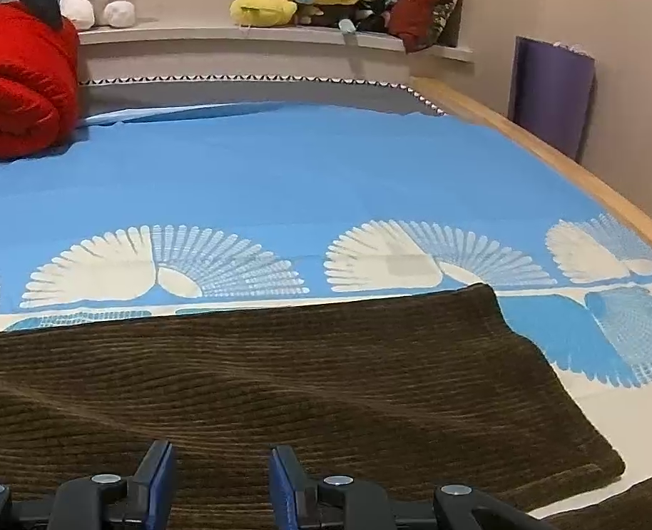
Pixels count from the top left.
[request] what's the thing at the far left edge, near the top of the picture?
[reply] a rolled-up red quilt or blanket
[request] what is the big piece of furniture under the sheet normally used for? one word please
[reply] sleeping
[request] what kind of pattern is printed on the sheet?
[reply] it has white and blue fan-like shapes that look like spread wings.
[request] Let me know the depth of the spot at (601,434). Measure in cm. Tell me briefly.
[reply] 38.9cm from the camera.
